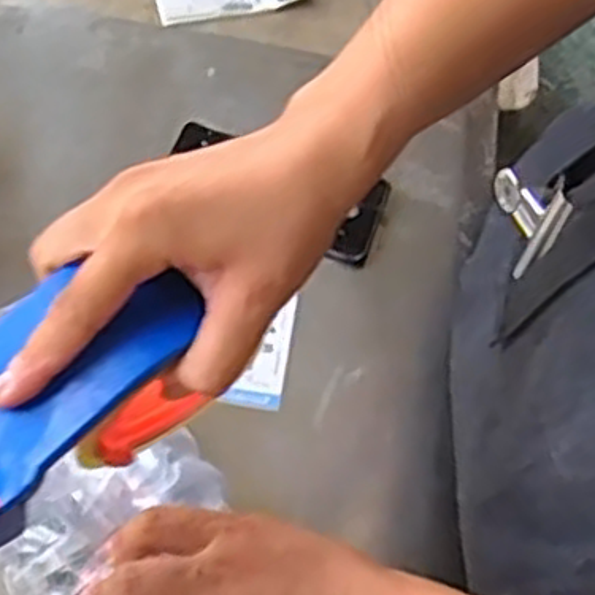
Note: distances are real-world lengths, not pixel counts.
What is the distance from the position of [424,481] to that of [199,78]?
36.2cm

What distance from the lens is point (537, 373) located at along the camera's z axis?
48.5 centimetres

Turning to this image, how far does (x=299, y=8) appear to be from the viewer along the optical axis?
884mm

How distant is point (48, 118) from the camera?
74.9 cm

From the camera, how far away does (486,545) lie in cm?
54.3

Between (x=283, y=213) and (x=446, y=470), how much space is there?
0.323m

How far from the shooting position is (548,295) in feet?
1.568

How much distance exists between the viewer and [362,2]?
0.887 m

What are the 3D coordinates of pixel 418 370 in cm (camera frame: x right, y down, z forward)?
(7.8, 4.7, 66.7)

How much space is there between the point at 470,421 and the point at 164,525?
18.9 centimetres

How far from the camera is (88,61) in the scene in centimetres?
79.2

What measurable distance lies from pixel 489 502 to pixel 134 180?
0.909ft

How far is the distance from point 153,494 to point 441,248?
0.317 metres

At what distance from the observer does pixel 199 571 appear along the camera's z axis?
474 mm

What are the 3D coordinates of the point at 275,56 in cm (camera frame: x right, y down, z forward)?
(-1.9, -19.6, 80.0)

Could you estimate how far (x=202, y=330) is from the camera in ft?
1.215

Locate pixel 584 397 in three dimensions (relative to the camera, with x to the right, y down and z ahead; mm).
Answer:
(122, 42, 439)
